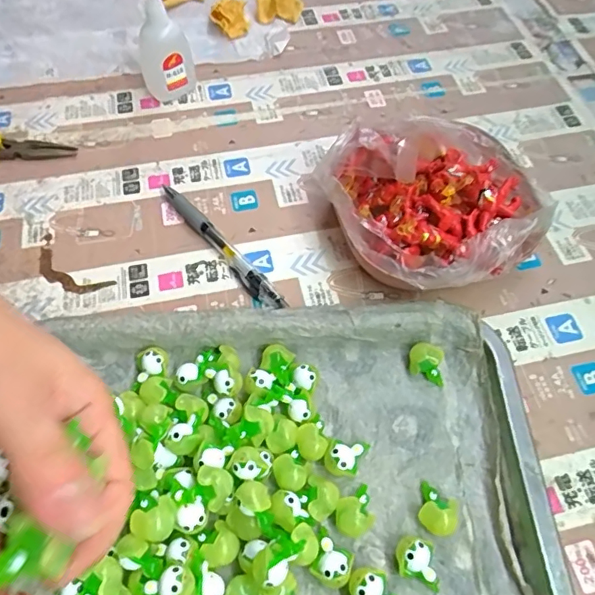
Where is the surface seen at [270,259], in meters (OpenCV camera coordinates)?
(-0.019, -0.027, 0.366)

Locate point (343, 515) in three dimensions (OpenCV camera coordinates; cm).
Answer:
(2.4, 11.4, 26.8)

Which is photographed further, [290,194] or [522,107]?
[522,107]

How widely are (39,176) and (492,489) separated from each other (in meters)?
0.396

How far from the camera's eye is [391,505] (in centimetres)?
28.2

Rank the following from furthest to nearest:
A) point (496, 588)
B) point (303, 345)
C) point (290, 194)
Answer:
point (290, 194), point (303, 345), point (496, 588)

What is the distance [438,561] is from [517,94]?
0.406 metres

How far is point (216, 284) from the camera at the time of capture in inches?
14.05

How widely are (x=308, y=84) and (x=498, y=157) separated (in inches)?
7.93

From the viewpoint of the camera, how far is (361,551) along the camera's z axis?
0.892 ft

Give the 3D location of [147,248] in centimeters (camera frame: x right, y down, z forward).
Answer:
(-10.9, -3.6, 37.1)

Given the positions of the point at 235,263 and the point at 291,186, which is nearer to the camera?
the point at 235,263

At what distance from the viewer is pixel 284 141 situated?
441 mm

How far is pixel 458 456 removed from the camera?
295 millimetres

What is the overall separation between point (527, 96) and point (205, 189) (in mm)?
309

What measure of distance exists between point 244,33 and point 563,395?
1.432 feet

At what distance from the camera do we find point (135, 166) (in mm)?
414

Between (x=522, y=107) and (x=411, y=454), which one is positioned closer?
(x=411, y=454)

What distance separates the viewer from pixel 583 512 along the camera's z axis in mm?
285

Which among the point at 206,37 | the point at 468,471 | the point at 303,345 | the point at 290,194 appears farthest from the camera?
the point at 206,37

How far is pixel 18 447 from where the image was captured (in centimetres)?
14.9

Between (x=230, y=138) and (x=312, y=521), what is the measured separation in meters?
0.307

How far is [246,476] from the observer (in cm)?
26.2
